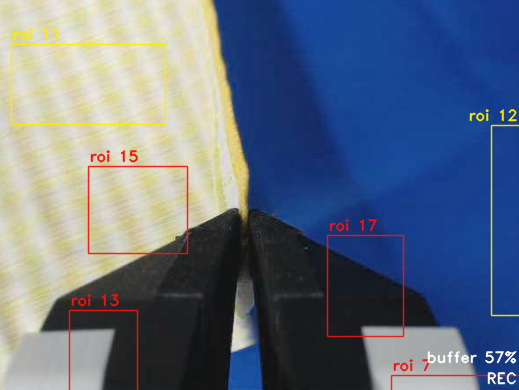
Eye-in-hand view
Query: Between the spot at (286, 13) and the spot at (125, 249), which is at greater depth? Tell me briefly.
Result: The spot at (286, 13) is deeper.
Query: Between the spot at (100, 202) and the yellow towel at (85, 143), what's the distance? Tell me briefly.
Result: Best guess: 2.5 centimeters.
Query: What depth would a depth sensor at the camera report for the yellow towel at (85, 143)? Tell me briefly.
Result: It's about 22.2 centimeters away.
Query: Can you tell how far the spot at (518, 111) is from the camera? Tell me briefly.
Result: Roughly 23.7 centimeters from the viewpoint.
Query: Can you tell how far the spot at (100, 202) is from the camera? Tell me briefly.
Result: About 21.4 centimeters from the camera.
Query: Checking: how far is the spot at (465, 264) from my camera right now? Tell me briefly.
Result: It's roughly 21.3 centimeters from the lens.
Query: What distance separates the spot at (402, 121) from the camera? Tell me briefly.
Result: 23.6 centimeters.
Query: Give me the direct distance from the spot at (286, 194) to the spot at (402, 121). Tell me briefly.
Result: ~5.7 centimeters
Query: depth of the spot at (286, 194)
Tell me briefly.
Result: 22.5 centimeters, roughly.
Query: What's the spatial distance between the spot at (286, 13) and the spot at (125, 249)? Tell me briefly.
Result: Around 12.2 centimeters, point to point.
